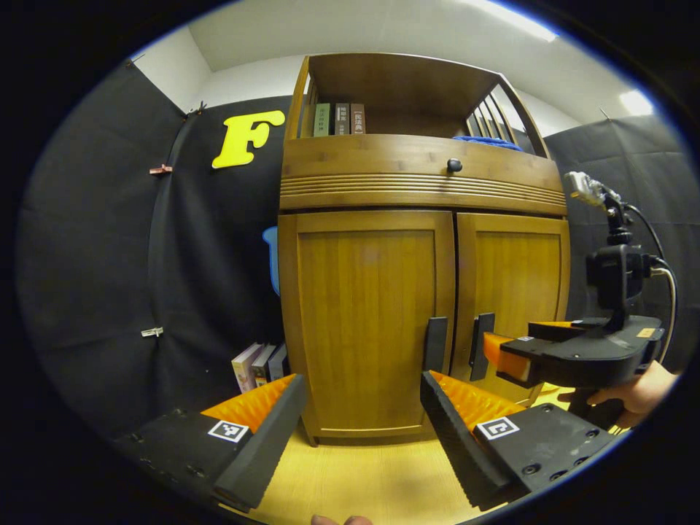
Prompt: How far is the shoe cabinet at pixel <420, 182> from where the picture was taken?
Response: Approx. 34.0 centimeters

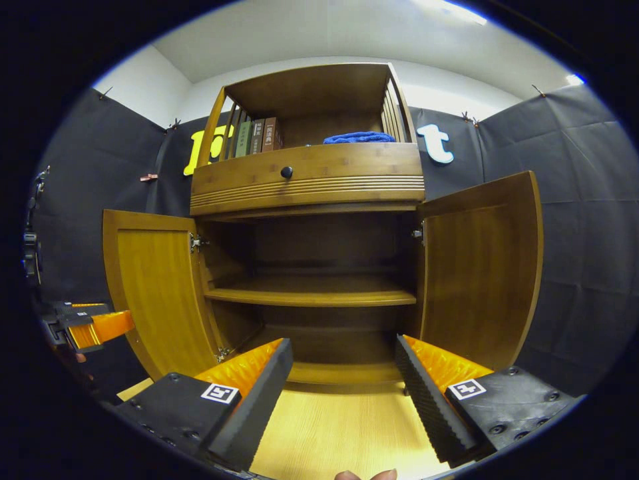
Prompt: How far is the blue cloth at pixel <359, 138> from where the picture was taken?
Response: Approx. 50.7 centimeters

